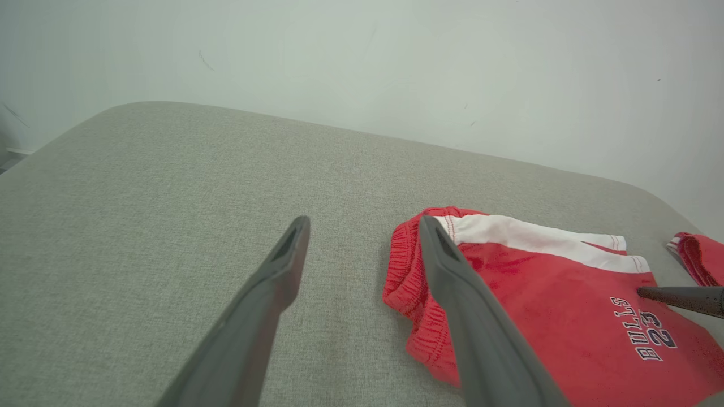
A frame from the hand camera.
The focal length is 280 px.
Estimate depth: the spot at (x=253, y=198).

Approximately 0.264 m.

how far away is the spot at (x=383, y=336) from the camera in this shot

Approximately 0.193 m.

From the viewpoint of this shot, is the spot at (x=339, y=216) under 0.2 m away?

No.

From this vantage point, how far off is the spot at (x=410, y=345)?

Approximately 0.167 m.

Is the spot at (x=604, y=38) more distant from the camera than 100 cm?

No.

